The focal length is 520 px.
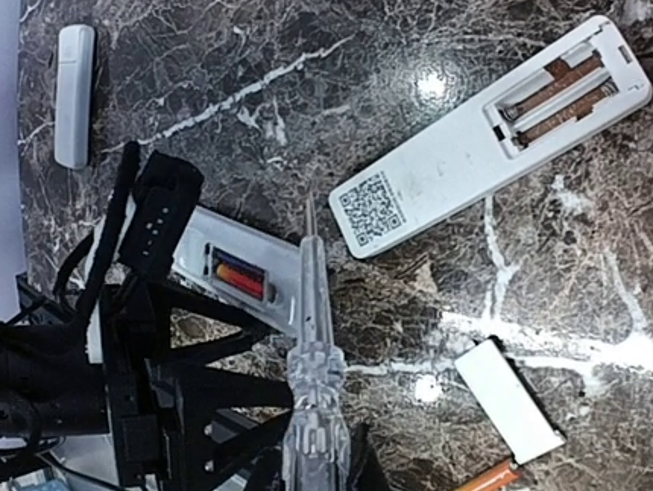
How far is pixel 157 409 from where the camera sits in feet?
0.67

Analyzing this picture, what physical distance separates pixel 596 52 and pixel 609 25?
0.040 feet

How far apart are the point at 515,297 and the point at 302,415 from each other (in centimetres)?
14.8

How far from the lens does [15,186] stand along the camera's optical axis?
2.068 ft

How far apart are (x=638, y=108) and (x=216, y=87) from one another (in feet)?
0.81

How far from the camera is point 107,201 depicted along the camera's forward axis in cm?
43.4

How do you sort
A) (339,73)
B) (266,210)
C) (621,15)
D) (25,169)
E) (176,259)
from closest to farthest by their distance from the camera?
(621,15)
(339,73)
(266,210)
(176,259)
(25,169)

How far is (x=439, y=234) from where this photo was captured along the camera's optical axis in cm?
23.5

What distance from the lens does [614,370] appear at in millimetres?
191

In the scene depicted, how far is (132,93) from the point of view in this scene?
1.255ft

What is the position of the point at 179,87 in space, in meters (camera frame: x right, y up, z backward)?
(-0.102, 0.109, -0.341)

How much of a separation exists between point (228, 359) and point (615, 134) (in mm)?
277

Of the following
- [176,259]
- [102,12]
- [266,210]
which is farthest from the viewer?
[102,12]

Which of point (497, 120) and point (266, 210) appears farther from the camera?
point (266, 210)

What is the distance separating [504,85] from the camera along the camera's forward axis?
0.599 feet

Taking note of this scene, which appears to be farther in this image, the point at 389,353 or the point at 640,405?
the point at 389,353

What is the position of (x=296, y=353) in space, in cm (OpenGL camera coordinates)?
(-0.6, -2.3, -10.7)

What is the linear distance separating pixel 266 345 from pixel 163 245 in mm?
130

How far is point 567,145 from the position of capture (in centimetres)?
17.3

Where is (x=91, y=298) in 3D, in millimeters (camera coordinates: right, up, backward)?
(-104, -25, -215)

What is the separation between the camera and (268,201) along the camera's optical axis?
30.2 centimetres

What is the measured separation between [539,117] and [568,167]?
0.03m

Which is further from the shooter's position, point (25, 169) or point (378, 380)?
point (25, 169)
